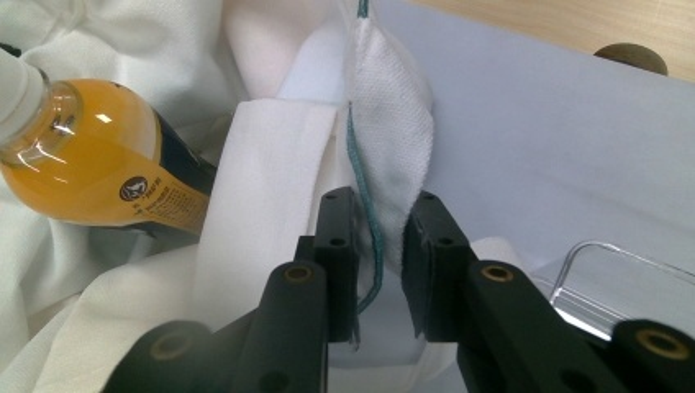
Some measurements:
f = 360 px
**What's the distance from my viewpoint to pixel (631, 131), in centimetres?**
22.3

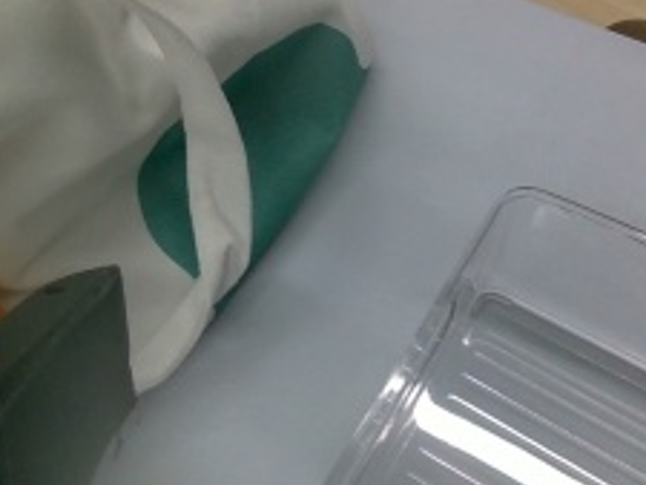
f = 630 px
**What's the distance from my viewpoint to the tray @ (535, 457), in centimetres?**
22.6

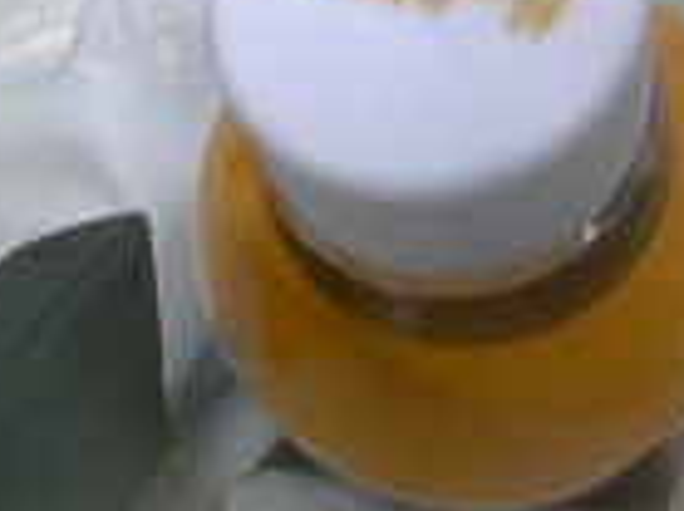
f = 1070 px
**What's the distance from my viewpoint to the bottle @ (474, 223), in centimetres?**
7.0

